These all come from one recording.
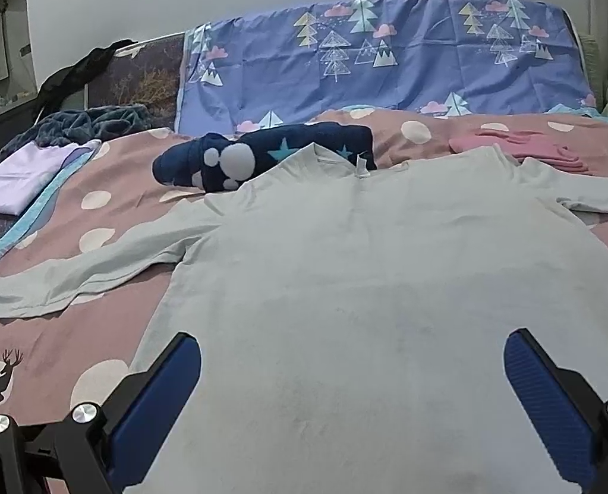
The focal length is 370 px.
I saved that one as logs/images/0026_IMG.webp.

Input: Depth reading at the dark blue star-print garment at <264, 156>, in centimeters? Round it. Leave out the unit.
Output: 57
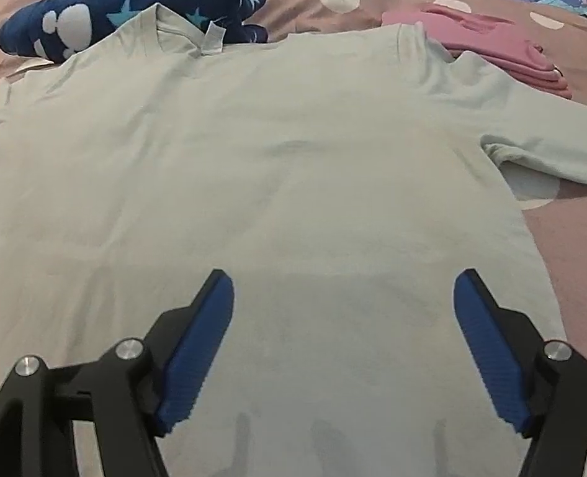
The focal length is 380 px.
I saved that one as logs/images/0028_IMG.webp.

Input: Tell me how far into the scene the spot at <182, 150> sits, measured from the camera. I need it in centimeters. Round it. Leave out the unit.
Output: 24
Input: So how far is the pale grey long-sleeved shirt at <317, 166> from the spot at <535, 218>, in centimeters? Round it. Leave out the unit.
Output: 13
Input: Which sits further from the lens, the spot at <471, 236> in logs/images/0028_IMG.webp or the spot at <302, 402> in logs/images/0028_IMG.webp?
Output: spot at <471, 236> in logs/images/0028_IMG.webp
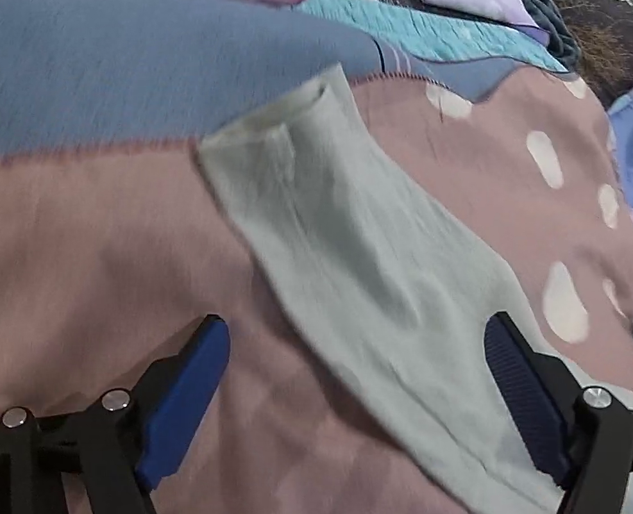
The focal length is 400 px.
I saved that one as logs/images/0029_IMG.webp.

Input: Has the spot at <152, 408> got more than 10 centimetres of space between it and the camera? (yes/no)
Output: no
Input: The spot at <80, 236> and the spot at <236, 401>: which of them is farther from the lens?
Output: spot at <236, 401>
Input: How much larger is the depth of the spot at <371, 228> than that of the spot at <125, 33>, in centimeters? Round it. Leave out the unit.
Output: 5
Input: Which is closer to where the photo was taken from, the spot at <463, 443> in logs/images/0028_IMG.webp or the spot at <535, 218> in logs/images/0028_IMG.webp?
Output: spot at <463, 443> in logs/images/0028_IMG.webp
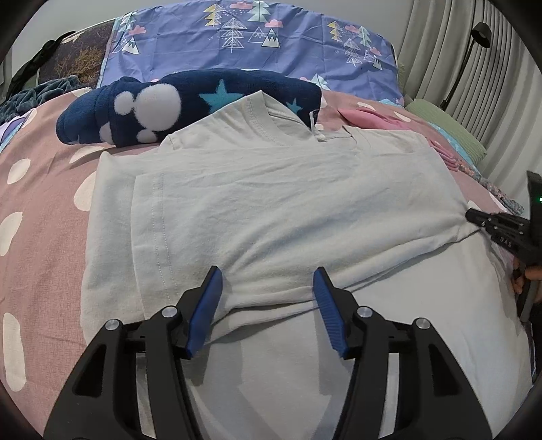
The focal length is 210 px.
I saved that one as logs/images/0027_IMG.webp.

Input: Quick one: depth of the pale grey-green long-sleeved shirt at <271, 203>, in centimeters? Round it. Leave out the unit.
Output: 14
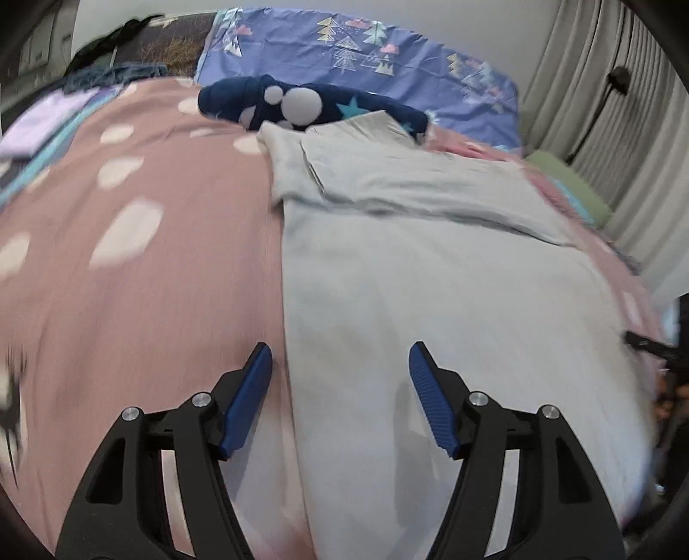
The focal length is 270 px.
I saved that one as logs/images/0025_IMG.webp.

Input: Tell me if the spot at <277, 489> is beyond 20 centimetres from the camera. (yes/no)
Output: no
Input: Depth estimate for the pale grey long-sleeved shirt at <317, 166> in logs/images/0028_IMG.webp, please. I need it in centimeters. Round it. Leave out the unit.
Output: 22
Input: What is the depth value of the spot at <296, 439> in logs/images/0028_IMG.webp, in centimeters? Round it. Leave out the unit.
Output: 14
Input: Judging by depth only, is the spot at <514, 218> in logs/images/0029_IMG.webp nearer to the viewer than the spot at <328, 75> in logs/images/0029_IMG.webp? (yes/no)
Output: no
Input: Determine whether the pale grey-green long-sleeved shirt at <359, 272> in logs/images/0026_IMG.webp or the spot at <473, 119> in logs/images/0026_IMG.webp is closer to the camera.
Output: pale grey-green long-sleeved shirt at <359, 272> in logs/images/0026_IMG.webp
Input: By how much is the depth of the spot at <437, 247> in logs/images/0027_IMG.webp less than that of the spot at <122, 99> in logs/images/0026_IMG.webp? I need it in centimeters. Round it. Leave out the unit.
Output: 107
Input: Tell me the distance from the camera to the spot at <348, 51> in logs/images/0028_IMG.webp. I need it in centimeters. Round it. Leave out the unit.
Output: 32
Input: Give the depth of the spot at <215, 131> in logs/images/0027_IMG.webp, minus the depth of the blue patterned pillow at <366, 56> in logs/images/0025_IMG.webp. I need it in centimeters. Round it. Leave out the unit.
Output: -55
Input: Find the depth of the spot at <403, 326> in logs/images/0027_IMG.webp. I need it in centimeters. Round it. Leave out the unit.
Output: 6
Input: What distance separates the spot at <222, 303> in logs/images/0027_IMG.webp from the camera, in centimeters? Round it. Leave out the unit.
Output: 10
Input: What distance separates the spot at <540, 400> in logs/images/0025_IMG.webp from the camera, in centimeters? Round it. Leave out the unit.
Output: 12
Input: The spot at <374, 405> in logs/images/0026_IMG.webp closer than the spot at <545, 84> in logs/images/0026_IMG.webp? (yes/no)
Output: yes
